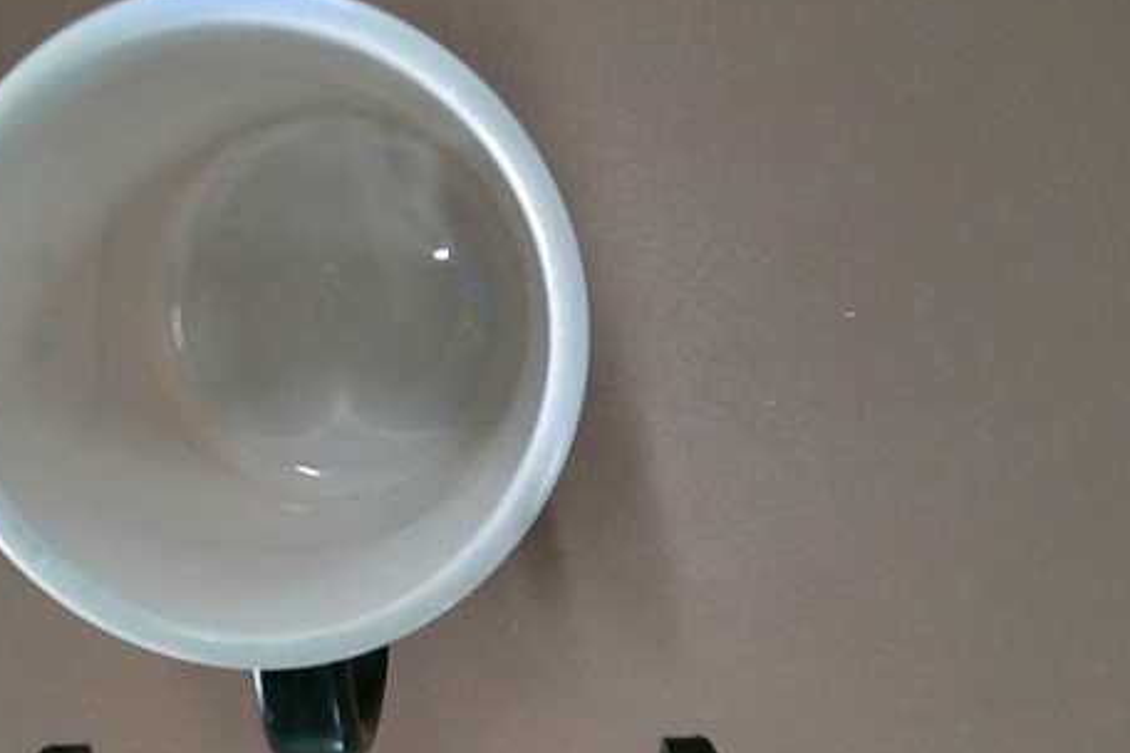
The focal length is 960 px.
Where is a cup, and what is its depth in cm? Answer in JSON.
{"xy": [249, 295], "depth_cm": 21.8}
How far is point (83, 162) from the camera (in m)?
0.165
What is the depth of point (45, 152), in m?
0.150
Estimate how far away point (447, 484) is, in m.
0.209
